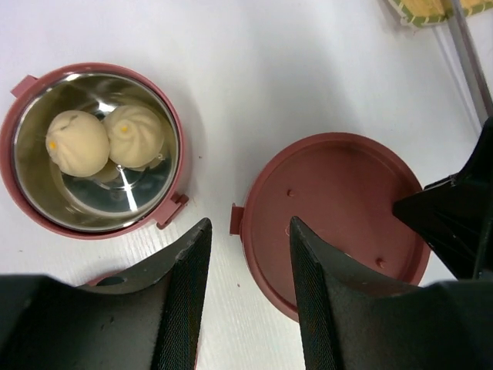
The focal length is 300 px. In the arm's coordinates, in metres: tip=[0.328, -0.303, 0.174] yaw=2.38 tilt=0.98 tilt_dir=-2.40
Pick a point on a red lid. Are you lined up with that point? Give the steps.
Red lid: pixel (336, 180)
Going straight down, the gripper lands at: (239, 221)
Error right in the image ≈ 0.074 m
Error up in the image ≈ 0.030 m
Image right, in the arm's axes = (cos(yaw), sin(yaw)) = (cos(2.38), sin(2.38)) = (-0.724, 0.690)
Image up, in the arm's axes = (-sin(yaw), cos(yaw)) = (-0.690, -0.724)
Move = error right × image right + error up × image up = 0.074 × (-0.724, 0.690) + 0.030 × (-0.690, -0.724) = (-0.074, 0.029) m
Goal = tip + move = (0.328, -0.303) + (-0.074, 0.029) = (0.254, -0.274) m
Length of the move = √((-0.074)² + 0.029²) = 0.079 m
Lined up (within 0.02 m)? 0.079 ≥ 0.02, so no
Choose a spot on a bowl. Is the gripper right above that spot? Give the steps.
Bowl: pixel (105, 204)
Going straight down, the gripper lands at: (239, 221)
Error right in the image ≈ -0.126 m
Error up in the image ≈ 0.016 m
Image right, in the arm's axes = (cos(yaw), sin(yaw)) = (cos(2.38), sin(2.38)) = (-0.724, 0.690)
Image up, in the arm's axes = (-sin(yaw), cos(yaw)) = (-0.690, -0.724)
Move = error right × image right + error up × image up = -0.126 × (-0.724, 0.690) + 0.016 × (-0.690, -0.724) = (0.080, -0.099) m
Goal = tip + move = (0.328, -0.303) + (0.080, -0.099) = (0.408, -0.402) m
Length of the move = √(0.080² + (-0.099)²) = 0.127 m
Lined up (within 0.02 m)? 0.127 ≥ 0.02, so no
